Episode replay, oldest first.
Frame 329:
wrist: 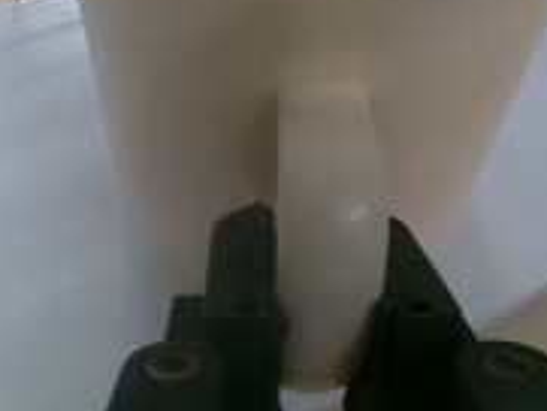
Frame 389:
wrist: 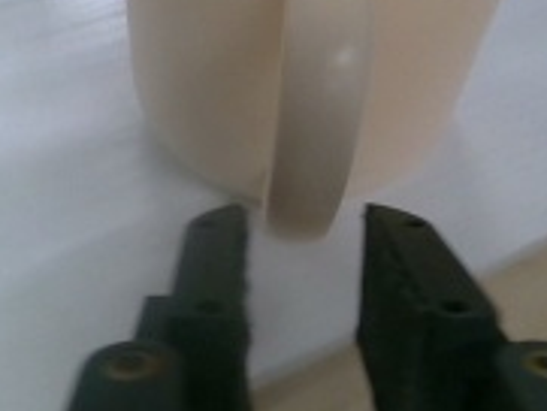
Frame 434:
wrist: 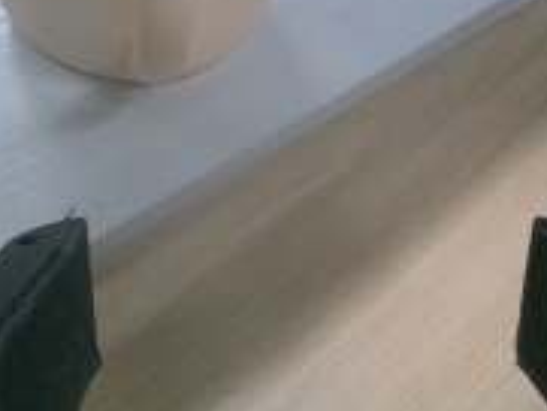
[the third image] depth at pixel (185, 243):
0.19m
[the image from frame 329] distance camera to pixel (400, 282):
0.09m
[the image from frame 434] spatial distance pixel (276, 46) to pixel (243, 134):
0.04m
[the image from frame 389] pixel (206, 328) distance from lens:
0.08m
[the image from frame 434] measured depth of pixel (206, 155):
0.19m
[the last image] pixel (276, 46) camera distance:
0.22m
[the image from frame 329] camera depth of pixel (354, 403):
0.09m
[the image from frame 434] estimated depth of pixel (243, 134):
0.20m
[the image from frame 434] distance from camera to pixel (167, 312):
0.18m
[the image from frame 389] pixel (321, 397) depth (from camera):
0.16m
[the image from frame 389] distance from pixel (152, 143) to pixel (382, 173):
0.06m
